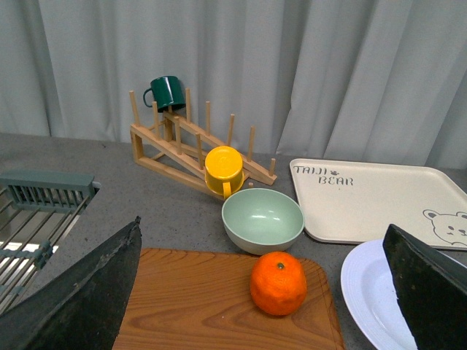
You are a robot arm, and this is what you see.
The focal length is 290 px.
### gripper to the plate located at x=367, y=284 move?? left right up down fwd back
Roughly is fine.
185 mm to the right, then 276 mm down, then 209 mm forward

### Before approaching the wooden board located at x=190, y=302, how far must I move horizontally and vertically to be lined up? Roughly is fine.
67 mm to the left, then 272 mm down

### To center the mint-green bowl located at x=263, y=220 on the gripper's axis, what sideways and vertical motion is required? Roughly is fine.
46 mm to the right, then 264 mm down

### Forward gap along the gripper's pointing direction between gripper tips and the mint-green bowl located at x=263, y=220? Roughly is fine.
344 mm

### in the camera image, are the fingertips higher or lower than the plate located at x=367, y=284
higher

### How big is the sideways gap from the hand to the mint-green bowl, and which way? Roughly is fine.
46 mm to the right

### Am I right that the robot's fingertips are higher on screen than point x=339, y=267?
yes

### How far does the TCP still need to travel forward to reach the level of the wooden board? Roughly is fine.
177 mm

